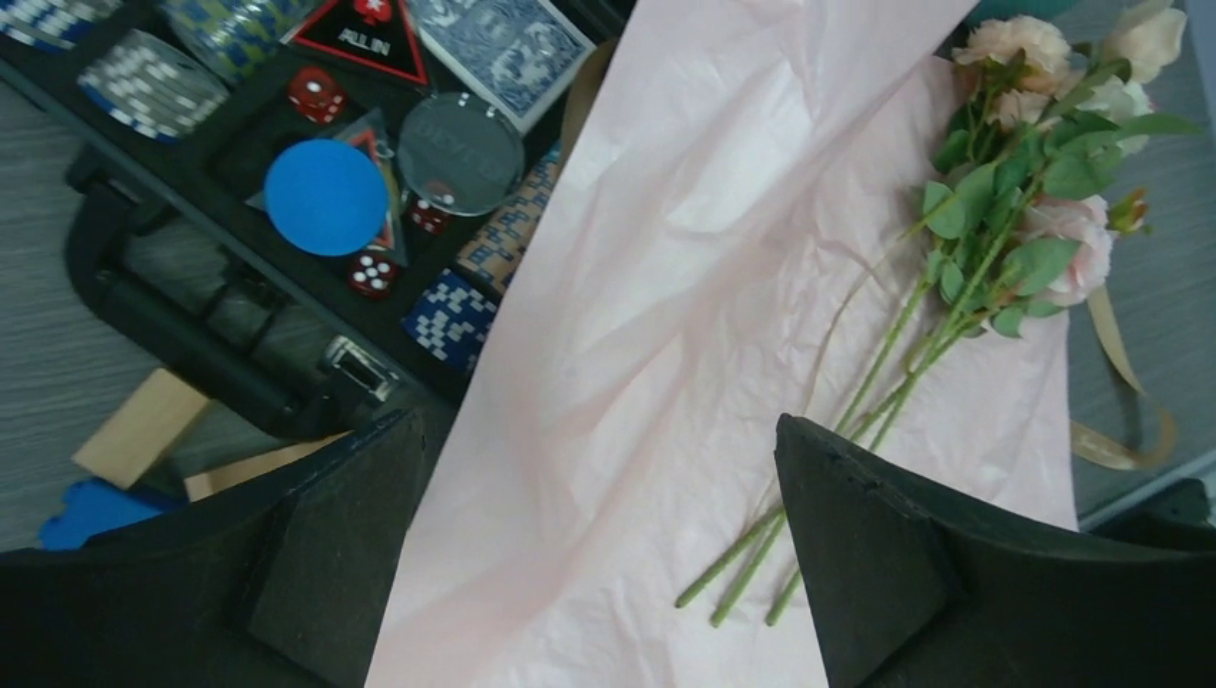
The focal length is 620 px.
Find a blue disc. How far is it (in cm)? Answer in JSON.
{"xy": [327, 192], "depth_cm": 26.7}
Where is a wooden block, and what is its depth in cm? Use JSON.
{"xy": [154, 419], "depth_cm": 27.0}
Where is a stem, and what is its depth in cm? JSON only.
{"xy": [727, 558], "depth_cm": 38.9}
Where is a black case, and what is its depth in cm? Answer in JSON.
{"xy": [145, 179], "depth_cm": 25.0}
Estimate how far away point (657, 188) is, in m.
0.24
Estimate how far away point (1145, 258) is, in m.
0.56
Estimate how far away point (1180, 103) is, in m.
0.59
